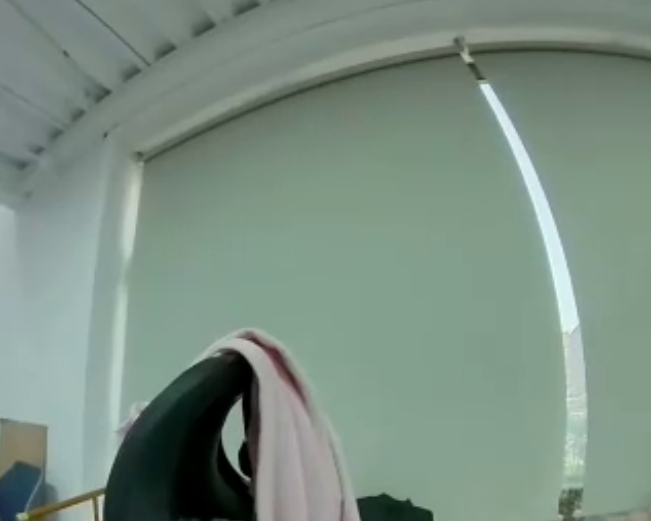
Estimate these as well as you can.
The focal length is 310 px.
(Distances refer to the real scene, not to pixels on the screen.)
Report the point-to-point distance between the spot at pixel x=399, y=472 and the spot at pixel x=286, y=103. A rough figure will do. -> 1.7 m
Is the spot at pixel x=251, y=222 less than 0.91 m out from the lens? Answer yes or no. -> no
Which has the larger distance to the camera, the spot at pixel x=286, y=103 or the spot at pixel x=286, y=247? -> the spot at pixel x=286, y=103
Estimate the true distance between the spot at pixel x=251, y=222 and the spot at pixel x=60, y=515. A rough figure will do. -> 1.6 m
